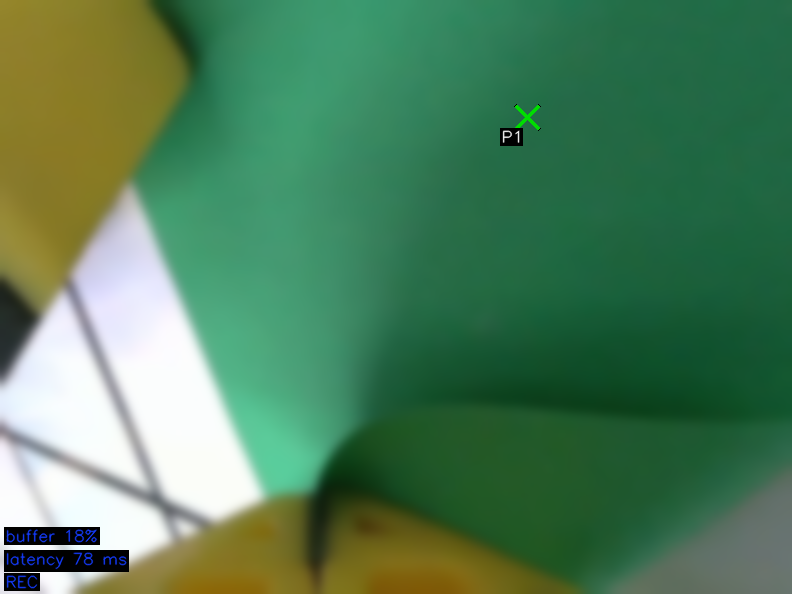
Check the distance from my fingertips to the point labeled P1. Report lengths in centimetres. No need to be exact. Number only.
6
